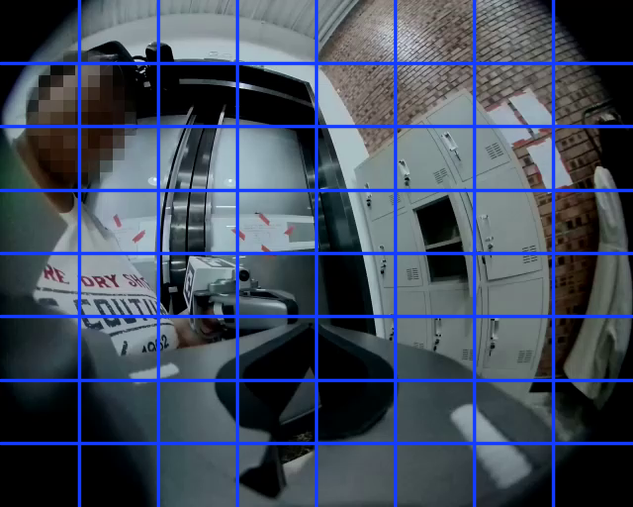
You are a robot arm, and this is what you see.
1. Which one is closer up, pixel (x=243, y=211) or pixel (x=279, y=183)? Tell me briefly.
Looks like pixel (x=243, y=211).
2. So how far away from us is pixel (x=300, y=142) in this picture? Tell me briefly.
It's roughly 118.0 cm from the lens.
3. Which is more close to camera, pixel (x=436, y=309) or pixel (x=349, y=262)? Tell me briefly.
Pixel (x=436, y=309) is in front.
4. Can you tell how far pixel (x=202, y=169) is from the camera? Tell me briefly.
About 74.4 cm from the camera.
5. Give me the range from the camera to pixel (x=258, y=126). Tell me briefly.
Pixel (x=258, y=126) sits about 100.4 cm away.
